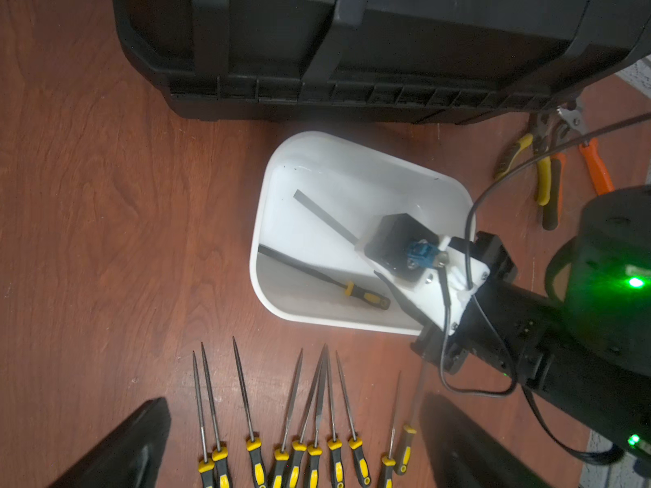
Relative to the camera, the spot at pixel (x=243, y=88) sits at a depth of 18.7 cm.
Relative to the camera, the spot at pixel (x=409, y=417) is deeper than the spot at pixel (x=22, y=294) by 18.0 cm.
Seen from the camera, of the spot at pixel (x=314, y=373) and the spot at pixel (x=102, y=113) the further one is the spot at pixel (x=314, y=373).
